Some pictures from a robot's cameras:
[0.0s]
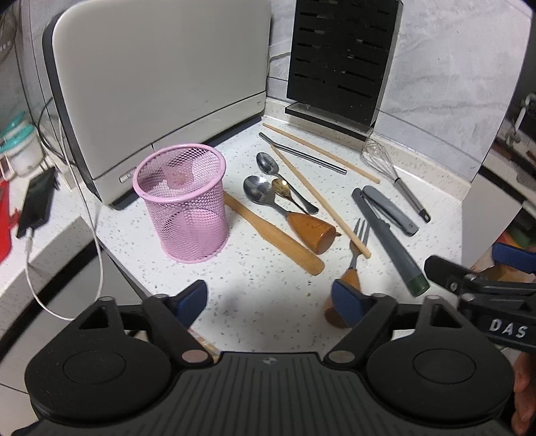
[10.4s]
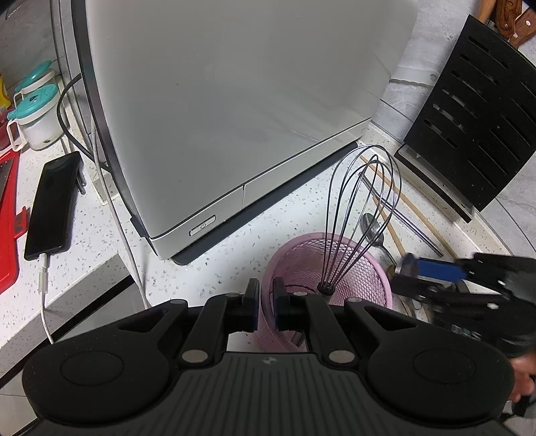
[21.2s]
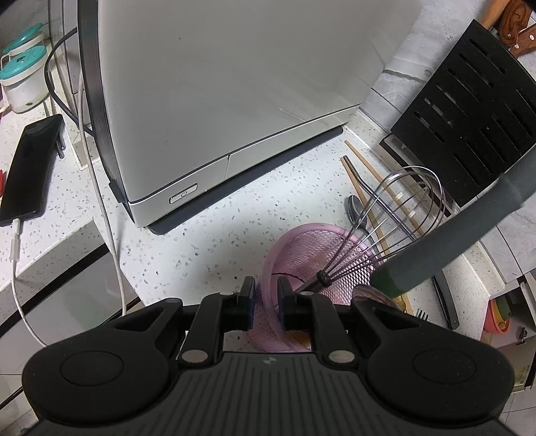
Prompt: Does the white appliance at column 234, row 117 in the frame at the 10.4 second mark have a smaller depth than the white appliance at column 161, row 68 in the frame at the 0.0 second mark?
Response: yes

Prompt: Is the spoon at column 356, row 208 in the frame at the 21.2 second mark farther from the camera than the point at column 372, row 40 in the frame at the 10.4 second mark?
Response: yes

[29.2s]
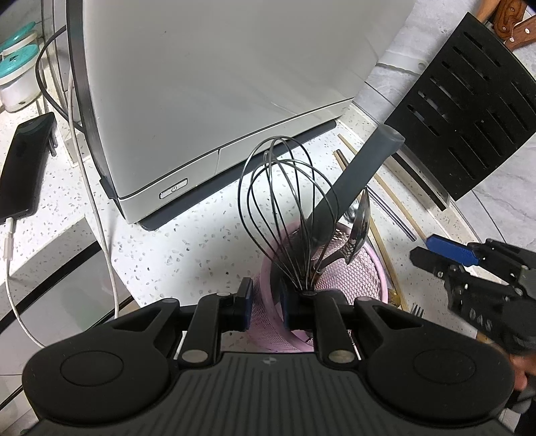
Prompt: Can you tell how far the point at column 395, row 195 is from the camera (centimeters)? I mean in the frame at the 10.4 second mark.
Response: 35.5

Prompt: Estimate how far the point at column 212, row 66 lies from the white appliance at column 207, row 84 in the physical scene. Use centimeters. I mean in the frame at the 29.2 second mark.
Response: 1.3

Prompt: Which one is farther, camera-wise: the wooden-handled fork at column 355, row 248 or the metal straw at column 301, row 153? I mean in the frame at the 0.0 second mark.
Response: metal straw

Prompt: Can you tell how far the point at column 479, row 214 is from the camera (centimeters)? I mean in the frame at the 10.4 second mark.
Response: 31.4

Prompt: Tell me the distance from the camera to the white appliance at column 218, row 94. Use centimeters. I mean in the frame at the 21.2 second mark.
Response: 14.2

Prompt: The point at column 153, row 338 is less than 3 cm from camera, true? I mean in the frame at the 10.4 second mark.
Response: no

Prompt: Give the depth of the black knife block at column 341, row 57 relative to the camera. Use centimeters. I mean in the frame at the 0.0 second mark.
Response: 31.4

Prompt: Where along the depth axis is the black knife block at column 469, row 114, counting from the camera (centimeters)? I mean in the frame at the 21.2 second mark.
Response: 22.2

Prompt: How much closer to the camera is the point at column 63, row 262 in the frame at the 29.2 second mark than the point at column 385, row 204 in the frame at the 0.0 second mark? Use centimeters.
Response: 11.4

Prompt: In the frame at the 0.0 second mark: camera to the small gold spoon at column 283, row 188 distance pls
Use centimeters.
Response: 34.2

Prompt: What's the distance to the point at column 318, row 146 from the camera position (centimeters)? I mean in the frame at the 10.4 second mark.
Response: 28.9

